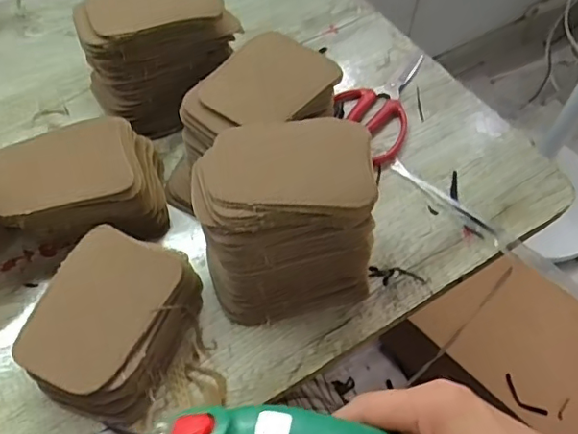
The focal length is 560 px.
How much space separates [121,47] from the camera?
1.674 feet

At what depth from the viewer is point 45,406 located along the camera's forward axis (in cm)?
41.3

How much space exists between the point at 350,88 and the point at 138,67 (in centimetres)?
23.8

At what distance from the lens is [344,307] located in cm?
46.9

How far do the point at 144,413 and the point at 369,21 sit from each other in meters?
0.535

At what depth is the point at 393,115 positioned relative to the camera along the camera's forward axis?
603 millimetres

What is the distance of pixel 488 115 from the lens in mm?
608

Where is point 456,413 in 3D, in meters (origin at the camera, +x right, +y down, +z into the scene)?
(0.081, 0.095, 0.269)

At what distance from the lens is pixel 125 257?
17.05 inches

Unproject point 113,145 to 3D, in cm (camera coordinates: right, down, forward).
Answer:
(-15.2, -6.2, 48.3)

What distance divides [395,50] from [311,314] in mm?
370

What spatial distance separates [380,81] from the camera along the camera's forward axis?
63.7cm

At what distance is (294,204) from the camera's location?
1.259 ft

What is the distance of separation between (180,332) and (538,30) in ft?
4.691

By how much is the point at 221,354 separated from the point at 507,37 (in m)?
1.443

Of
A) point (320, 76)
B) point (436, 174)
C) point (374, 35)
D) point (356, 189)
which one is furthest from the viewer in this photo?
point (374, 35)

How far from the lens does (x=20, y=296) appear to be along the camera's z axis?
0.469 metres

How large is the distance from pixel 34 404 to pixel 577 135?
1.414 meters

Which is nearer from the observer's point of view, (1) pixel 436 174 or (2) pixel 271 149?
(2) pixel 271 149

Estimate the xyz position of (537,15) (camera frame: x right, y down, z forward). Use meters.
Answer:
(0.675, -0.547, 1.519)

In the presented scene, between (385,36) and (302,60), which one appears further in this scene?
(385,36)

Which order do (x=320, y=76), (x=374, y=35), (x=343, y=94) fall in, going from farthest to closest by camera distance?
(x=374, y=35), (x=343, y=94), (x=320, y=76)

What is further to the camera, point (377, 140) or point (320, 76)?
point (377, 140)
